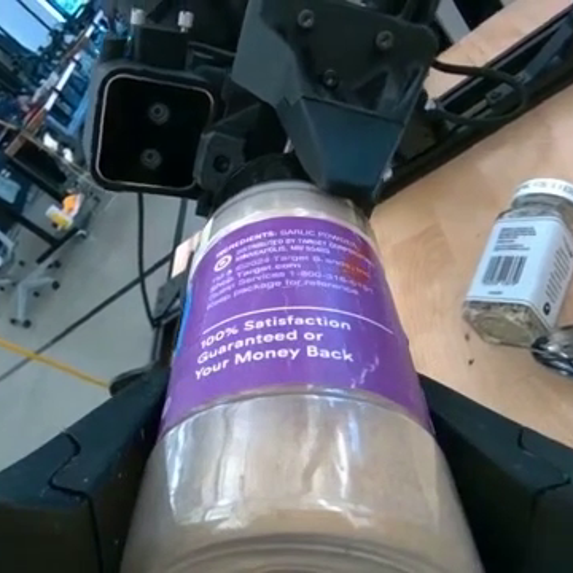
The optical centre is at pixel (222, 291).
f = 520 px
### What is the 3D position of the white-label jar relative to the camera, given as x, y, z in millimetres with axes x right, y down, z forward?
[190, -23, 315]

